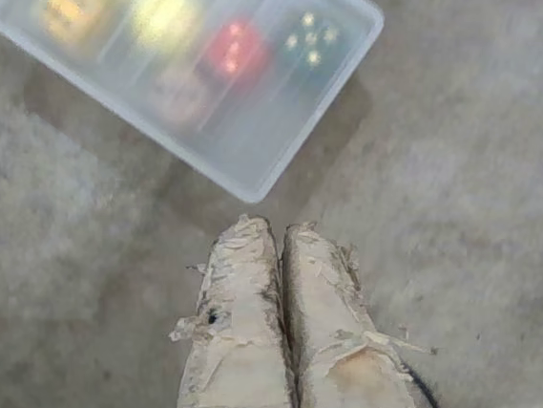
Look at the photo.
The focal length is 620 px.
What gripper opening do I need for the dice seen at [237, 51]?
1.9 inches
